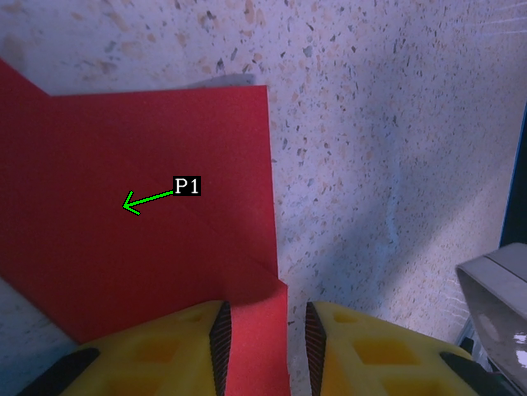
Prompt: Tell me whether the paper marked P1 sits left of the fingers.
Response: Yes.

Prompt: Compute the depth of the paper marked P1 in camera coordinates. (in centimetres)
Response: By my estimate, the paper marked P1 is 6.8 cm from the camera.

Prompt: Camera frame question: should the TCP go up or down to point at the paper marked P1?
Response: Seen from the hand camera, aiming at the paper marked P1 calls for a shift up.

